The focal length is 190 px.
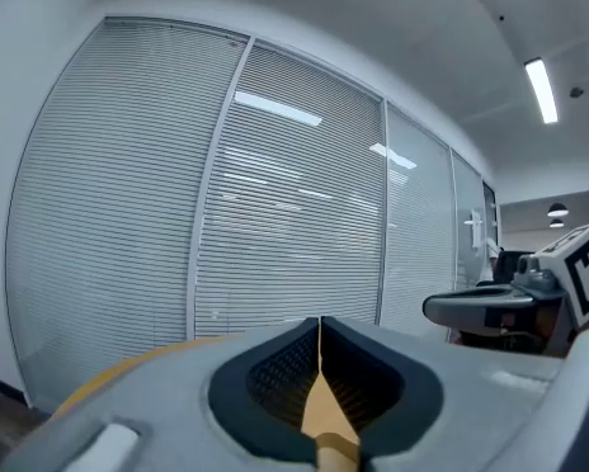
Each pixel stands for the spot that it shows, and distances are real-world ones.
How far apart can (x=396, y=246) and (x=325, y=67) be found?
137.5 centimetres

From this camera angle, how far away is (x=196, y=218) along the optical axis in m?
0.808

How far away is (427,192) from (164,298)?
1.928 metres

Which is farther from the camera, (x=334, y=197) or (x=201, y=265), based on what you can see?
(x=334, y=197)

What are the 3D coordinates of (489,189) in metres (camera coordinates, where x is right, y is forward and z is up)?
(3.373, 2.264, 0.787)

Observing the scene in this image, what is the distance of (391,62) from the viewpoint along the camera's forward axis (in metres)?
1.362

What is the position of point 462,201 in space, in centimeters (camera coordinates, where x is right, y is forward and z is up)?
(189.6, 165.3, 38.4)

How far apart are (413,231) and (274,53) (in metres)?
1.595

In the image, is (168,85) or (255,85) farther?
(255,85)

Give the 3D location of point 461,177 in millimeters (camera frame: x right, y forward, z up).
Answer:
(1956, 1687, 694)

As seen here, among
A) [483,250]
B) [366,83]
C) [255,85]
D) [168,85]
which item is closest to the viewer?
[168,85]

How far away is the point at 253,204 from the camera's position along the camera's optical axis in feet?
2.971

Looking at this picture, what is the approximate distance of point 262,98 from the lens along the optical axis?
0.920m

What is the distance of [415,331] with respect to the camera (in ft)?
4.159

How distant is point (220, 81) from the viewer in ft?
2.768

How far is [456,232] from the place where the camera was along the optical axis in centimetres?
154.0

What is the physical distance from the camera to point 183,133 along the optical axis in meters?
0.792

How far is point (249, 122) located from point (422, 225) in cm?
142.9

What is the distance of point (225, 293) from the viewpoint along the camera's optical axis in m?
0.851

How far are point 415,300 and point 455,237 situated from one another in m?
0.875

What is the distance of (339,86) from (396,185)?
0.837 metres

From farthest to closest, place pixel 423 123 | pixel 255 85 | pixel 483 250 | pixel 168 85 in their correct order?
pixel 483 250 > pixel 423 123 > pixel 255 85 > pixel 168 85

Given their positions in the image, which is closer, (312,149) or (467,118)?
(312,149)
